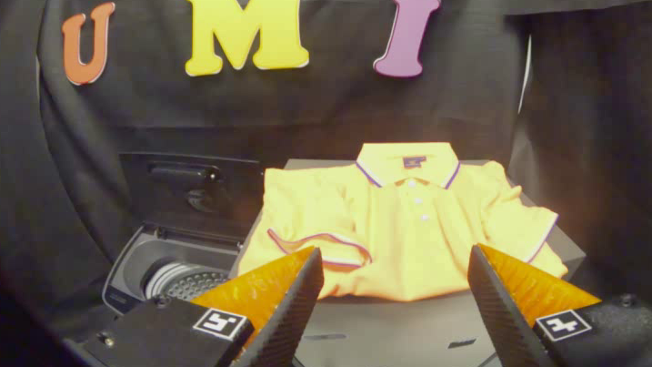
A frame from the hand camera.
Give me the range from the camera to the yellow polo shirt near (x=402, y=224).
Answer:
313 mm, roughly.
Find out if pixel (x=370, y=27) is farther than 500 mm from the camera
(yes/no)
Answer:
yes
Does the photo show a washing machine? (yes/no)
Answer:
yes
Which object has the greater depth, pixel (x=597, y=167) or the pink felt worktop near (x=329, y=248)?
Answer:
The camera can't see the pink felt worktop from here.
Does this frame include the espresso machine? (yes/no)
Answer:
no
